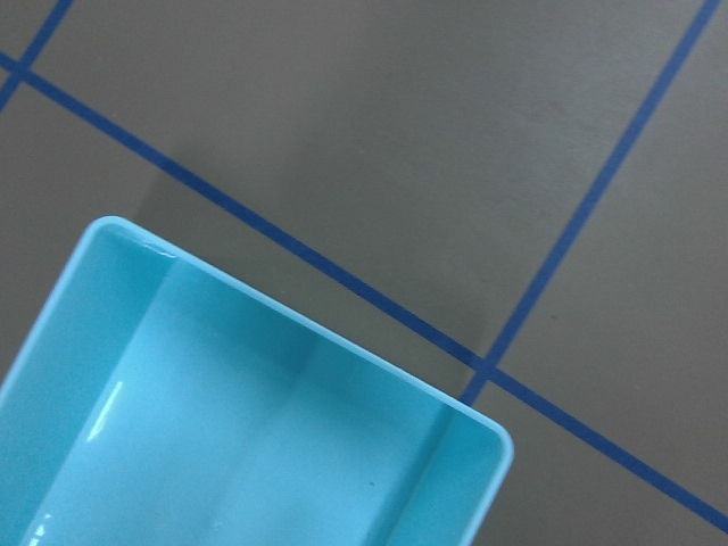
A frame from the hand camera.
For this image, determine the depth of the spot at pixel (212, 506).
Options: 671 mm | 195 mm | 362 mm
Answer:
362 mm
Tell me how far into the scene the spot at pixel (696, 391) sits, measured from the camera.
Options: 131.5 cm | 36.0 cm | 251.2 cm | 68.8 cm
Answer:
36.0 cm
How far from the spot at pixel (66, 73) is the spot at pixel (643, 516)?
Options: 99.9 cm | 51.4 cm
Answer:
51.4 cm
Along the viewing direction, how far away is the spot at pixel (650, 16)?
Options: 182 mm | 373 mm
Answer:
373 mm
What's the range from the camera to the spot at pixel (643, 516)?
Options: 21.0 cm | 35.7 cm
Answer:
35.7 cm
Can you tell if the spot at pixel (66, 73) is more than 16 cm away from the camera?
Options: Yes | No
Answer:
Yes
